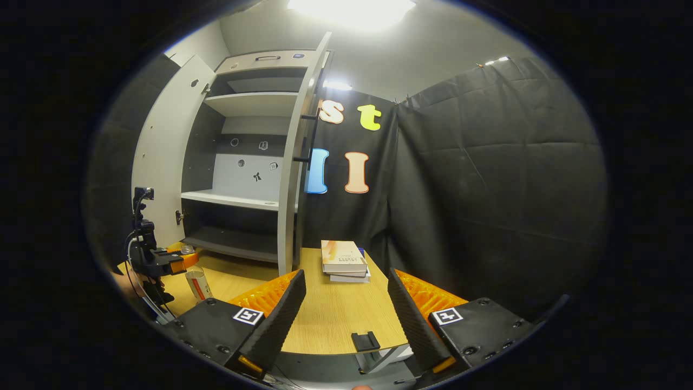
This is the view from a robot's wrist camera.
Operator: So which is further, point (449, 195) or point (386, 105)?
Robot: Looking at point (449, 195) and point (386, 105), the one further back is point (386, 105).
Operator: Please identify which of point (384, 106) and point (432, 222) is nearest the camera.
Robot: Of point (384, 106) and point (432, 222), the shallower in depth is point (432, 222).
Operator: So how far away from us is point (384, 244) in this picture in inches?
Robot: Point (384, 244) sits 48 inches from the camera.
